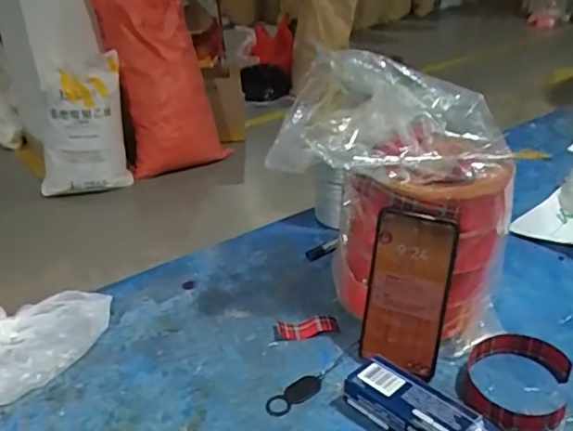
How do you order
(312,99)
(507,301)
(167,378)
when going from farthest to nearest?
(507,301), (167,378), (312,99)

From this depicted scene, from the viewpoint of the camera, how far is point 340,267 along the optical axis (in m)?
0.65

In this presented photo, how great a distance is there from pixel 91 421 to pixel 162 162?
217.1cm

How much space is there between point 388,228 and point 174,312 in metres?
0.28

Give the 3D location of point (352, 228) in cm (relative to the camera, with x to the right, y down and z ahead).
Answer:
(7.2, 1.4, 60.3)

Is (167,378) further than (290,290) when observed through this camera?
No

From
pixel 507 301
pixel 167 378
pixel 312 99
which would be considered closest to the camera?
pixel 312 99

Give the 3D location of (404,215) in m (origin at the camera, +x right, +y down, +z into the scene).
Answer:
(0.113, 0.000, 0.532)

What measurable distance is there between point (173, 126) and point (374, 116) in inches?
77.14

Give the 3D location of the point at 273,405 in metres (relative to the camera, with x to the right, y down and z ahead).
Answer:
(-0.012, 0.181, 0.533)

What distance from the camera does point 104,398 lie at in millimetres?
546

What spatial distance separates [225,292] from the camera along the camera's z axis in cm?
68.4

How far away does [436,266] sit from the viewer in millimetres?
516

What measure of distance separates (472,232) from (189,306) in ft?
1.10

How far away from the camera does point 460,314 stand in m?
0.58

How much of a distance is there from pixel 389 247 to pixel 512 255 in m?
0.28

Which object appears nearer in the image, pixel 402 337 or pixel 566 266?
pixel 402 337

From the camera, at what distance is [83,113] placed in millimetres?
2107

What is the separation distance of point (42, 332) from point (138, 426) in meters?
0.17

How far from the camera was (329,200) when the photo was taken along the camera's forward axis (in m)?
0.81

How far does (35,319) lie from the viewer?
610 mm

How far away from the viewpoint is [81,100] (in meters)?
2.06

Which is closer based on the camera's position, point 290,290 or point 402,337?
point 402,337
